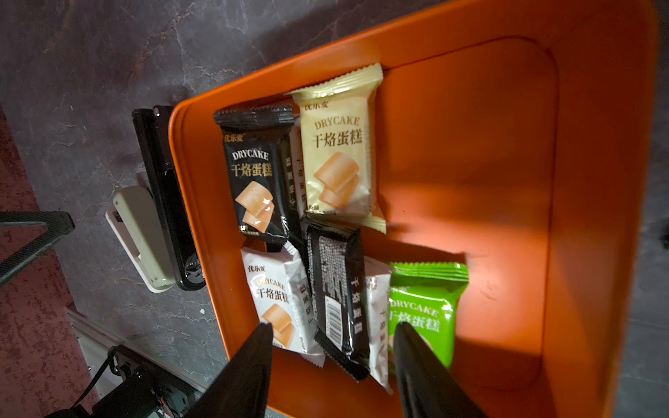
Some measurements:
The sideways correction needed to align the end effector with the green packet at x=428, y=286 is 5cm right.
The horizontal and vertical correction to target the black packet at x=333, y=242 is 0cm right and 1cm up.
The gripper is lined up with the cream DRYCAKE packet at x=335, y=103 once it moves 0cm right and 8cm up.
